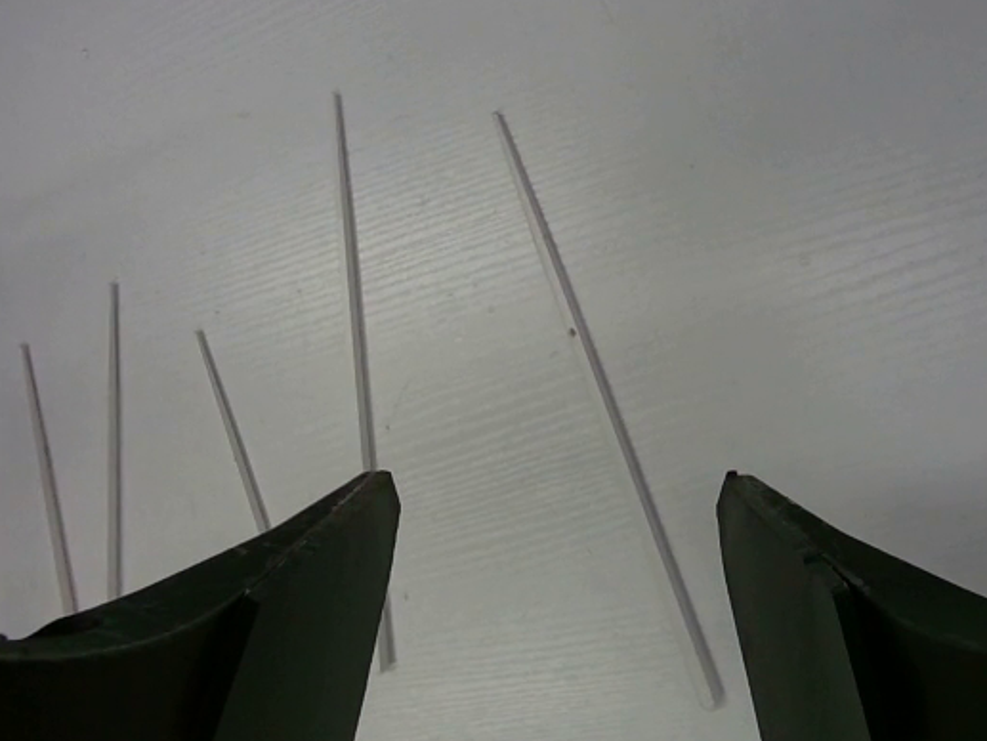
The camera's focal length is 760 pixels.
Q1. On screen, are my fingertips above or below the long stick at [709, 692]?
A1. In the image, the fingertips are above the long stick at [709, 692].

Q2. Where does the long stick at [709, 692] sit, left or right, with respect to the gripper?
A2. Right, as far as I can tell.

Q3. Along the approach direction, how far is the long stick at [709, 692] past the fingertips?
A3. Looks like 1.3 cm.

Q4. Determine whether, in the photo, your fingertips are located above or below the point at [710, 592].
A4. In the photo, the fingertips are above the point at [710, 592].

